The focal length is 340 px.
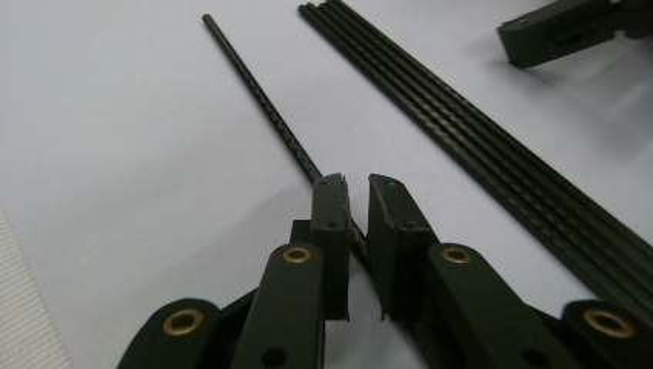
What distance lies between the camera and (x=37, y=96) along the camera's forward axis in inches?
5.08

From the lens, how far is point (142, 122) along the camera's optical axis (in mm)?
128

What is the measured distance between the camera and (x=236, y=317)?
63mm

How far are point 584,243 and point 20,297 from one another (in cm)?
18.0

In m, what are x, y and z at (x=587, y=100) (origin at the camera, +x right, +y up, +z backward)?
(0.124, 0.040, -0.158)

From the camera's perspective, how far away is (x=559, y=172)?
136 millimetres

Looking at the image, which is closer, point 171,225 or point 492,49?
point 171,225

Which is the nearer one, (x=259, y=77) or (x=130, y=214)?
(x=130, y=214)

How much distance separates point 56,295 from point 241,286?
0.173 feet

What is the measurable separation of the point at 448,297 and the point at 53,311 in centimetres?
10.7

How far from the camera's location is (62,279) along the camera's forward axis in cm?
9.9

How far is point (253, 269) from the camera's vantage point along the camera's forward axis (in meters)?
0.105

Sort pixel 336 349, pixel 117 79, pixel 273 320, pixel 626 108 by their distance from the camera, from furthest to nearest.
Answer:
pixel 626 108 > pixel 117 79 > pixel 336 349 > pixel 273 320

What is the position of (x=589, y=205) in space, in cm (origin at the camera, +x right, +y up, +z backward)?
(9.8, -0.8, -12.3)

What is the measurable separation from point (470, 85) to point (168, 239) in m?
0.142

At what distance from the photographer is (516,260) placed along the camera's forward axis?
0.378 feet

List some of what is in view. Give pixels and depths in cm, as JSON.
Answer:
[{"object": "rod", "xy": [262, 96], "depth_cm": 13.8}]

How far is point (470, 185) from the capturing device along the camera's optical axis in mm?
128
